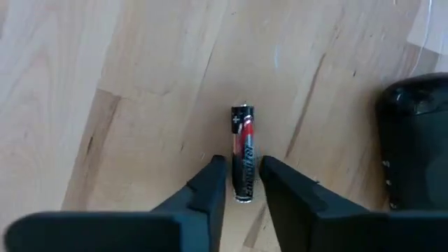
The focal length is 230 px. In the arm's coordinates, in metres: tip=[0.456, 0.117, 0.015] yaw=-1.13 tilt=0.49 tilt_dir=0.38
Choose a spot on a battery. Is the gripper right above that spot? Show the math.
Battery: at (243, 158)
Spot straight below the gripper: (246, 167)
Error right in the picture: about -0.004 m
Error up in the picture: about 0.004 m
Picture right, in the arm's axes = (cos(yaw), sin(yaw)) = (cos(-1.13), sin(-1.13)) = (0.427, -0.904)
Picture up, in the arm's axes = (-sin(yaw), cos(yaw)) = (0.904, 0.427)
Move = error right * picture right + error up * picture up = -0.004 * (0.427, -0.904) + 0.004 * (0.904, 0.427) = (0.002, 0.005) m
New position = tip + move = (0.456, 0.117) + (0.002, 0.005) = (0.458, 0.122) m
Distance to move = sqrt(0.002^2 + 0.005^2) = 0.005 m
Lined up (within 0.02 m)? 0.005 < 0.02, so yes
